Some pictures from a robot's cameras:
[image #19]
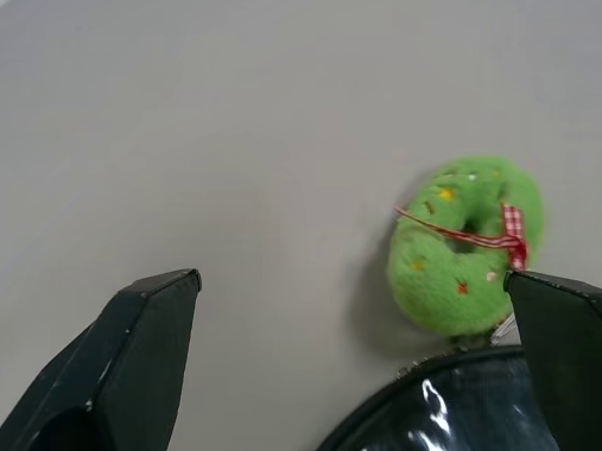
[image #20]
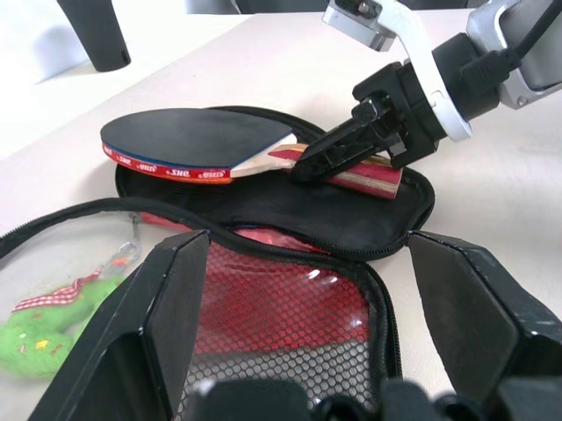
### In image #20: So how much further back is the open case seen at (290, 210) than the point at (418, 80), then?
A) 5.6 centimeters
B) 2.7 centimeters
A

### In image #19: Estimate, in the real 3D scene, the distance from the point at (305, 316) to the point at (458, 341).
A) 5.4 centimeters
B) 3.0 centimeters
A

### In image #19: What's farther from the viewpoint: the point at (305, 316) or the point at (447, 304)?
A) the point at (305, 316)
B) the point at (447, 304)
A

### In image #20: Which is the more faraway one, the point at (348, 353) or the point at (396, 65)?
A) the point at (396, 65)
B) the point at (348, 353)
A

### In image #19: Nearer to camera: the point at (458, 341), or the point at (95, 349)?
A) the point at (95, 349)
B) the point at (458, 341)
A

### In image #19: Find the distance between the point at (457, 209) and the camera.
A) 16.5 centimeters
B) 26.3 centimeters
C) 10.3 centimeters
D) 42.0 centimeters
A

